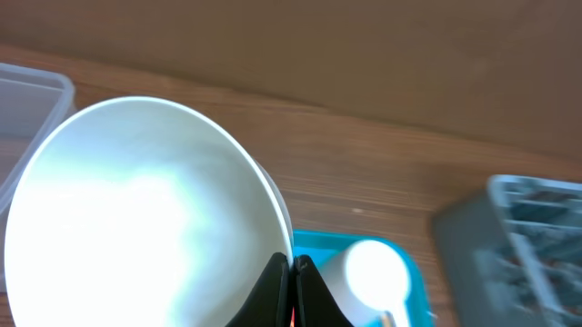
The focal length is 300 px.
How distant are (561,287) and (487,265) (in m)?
0.136

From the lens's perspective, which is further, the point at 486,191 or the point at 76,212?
the point at 486,191

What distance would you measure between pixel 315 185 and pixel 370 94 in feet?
0.549

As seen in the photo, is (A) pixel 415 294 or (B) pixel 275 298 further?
(A) pixel 415 294

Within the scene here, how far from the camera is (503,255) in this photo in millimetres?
290

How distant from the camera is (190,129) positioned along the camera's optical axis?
0.424 ft

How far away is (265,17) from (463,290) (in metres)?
0.388

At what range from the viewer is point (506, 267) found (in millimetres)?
284

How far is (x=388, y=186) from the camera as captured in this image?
0.413 m

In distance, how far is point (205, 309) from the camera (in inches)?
5.51

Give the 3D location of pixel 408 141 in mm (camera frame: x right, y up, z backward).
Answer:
(188, 38, -474)

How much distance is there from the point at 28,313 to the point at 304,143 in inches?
13.58

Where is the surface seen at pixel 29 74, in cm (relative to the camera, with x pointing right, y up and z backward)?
(-24.1, 8.3, -26.9)

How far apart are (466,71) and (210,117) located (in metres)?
0.358

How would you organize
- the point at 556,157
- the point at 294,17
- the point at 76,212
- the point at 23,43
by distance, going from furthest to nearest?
1. the point at 556,157
2. the point at 23,43
3. the point at 294,17
4. the point at 76,212

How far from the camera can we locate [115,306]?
13.8 centimetres

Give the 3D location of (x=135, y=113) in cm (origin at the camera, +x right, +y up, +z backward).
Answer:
(-6.5, 2.1, -12.4)

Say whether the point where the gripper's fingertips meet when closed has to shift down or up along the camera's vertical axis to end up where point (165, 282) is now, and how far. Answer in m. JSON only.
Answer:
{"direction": "down", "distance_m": 0.024}

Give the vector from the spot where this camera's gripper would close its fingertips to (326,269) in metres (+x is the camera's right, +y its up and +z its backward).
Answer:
(0.034, -0.066, -0.186)

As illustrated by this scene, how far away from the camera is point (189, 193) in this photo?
14.7cm

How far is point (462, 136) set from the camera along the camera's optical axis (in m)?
0.504

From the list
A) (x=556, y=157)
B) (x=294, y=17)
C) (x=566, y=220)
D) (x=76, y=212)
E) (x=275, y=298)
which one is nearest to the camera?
(x=275, y=298)

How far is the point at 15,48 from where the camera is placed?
406 millimetres

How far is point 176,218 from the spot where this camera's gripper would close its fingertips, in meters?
0.077

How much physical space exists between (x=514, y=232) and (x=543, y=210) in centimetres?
12.6

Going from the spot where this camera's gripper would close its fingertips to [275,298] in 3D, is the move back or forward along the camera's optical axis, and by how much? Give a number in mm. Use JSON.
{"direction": "back", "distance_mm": 30}

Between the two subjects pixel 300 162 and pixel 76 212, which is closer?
pixel 76 212
